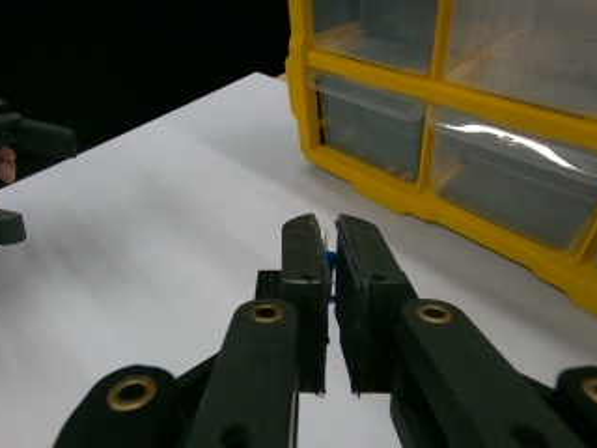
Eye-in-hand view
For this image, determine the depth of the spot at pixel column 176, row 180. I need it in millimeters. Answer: 436 millimeters
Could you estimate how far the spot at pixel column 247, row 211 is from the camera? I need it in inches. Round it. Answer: 15 inches
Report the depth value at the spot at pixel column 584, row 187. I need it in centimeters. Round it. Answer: 24 centimeters
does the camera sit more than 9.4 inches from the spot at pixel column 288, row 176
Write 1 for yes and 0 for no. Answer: 1
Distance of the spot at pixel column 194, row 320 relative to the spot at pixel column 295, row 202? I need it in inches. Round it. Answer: 6 inches
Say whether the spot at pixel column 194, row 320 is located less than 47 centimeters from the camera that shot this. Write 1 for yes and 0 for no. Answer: 1
